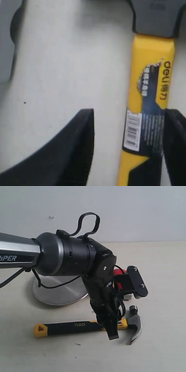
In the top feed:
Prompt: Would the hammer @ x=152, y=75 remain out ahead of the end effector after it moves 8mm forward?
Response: Yes.

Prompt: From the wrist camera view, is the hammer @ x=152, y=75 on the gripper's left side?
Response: No.

